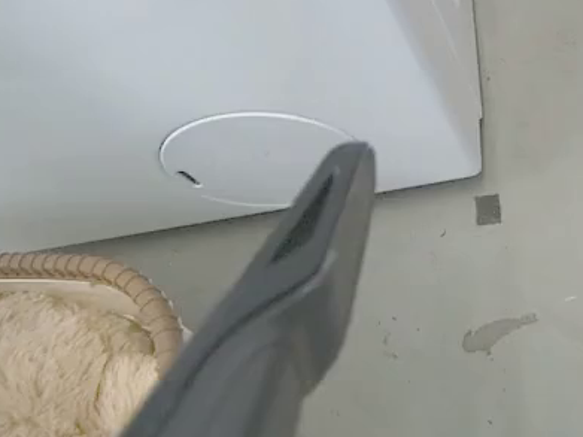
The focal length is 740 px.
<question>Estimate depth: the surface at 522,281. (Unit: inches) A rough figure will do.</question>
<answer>17</answer>
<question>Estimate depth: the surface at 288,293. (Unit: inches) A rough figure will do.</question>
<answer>3</answer>
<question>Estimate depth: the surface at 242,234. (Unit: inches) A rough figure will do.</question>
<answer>21</answer>
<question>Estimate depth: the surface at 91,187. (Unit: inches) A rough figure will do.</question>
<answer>18</answer>
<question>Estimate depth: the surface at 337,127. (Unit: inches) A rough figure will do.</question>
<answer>15</answer>
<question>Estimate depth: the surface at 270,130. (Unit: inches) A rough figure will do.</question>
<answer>16</answer>
